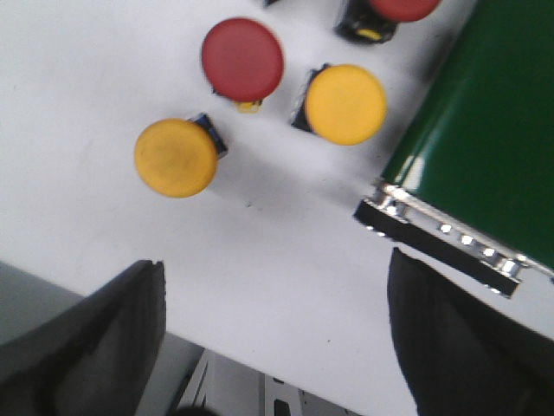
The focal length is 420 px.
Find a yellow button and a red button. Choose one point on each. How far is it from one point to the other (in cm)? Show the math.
Yellow button: pixel (176, 155), depth: about 19.7 cm
Red button: pixel (243, 62), depth: about 19.2 cm
Gap across the image: about 5.2 cm
Depth gap = 19.7 - 19.2 = 0.5 cm
Total distance = sqrt(gap across the image^2 + depth gap^2) = sqrt(5.2^2 + 0.5^2) = 5.2 cm
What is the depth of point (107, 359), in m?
0.080
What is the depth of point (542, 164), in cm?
21.7
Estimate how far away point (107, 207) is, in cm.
27.3
